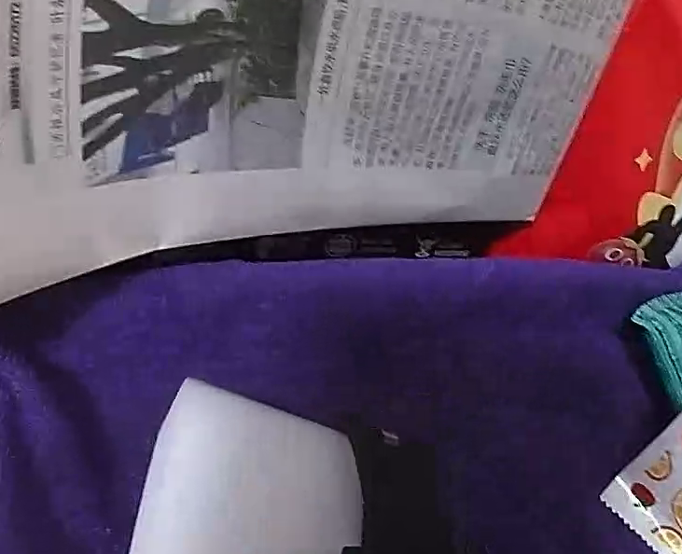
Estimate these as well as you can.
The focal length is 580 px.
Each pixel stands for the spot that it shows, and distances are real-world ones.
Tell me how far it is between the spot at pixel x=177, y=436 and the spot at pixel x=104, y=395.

about 4.1 cm

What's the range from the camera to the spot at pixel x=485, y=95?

about 16.6 cm

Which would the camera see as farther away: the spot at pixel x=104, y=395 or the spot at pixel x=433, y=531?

the spot at pixel x=104, y=395

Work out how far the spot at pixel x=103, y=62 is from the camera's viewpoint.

about 12.6 cm

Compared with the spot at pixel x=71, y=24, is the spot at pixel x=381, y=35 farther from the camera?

yep

